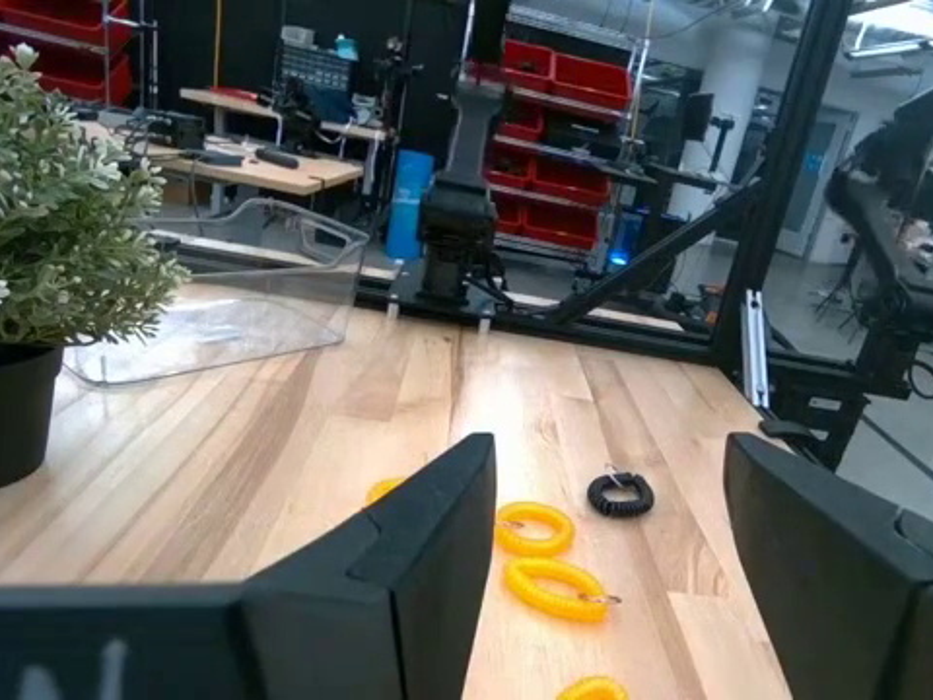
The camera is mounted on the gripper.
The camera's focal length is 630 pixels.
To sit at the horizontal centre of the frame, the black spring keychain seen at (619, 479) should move left.
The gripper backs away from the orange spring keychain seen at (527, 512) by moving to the right.
